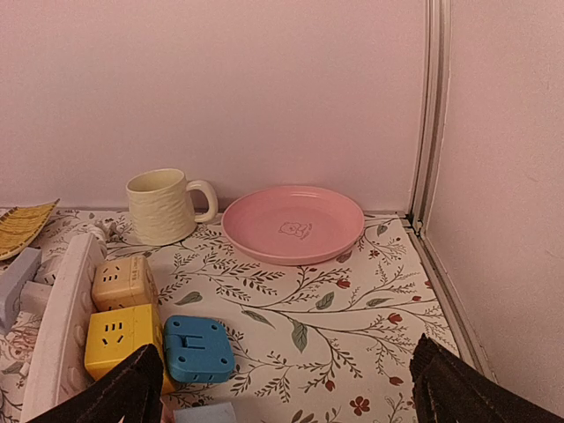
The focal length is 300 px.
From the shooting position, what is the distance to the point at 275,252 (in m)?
0.378

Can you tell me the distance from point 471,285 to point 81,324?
0.411 m

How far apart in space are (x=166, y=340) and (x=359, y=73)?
42.5 centimetres

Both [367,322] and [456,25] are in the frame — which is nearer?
[367,322]

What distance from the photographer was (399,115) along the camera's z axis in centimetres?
43.7

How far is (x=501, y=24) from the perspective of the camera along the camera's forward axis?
0.218 meters

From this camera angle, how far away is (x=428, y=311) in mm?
282

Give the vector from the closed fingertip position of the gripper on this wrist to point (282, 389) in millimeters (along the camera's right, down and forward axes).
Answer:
(-2, 95, 124)

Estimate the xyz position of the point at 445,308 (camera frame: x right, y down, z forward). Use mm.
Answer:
(183, 112, 294)

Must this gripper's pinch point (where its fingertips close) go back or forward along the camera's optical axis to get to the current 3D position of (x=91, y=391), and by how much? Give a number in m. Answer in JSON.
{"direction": "back", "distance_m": 0.035}

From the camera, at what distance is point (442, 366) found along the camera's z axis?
7.2 cm

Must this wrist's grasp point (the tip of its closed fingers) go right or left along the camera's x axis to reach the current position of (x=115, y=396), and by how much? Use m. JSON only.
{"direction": "left", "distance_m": 0.047}

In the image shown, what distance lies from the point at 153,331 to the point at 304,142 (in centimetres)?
35.9

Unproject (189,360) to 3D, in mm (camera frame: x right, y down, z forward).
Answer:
(-74, 118, 207)

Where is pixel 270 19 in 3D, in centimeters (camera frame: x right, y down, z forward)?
(-1.9, -28.3, 38.6)

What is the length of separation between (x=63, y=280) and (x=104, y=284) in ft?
0.139

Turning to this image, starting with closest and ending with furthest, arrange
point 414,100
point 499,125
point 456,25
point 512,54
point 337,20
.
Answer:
point 512,54 < point 499,125 < point 456,25 < point 337,20 < point 414,100

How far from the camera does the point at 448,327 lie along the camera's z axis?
260 mm

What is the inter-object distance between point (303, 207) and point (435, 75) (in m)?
0.294

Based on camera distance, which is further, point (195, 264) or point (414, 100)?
point (414, 100)

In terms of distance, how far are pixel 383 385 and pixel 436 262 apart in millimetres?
225

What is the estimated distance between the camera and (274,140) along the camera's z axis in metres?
0.471

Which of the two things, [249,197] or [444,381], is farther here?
[249,197]

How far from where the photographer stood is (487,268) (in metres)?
0.279

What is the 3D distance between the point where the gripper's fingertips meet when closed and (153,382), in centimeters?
4.7

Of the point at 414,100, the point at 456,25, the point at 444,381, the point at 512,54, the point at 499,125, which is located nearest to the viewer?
the point at 444,381

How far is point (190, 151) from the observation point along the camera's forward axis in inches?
19.21
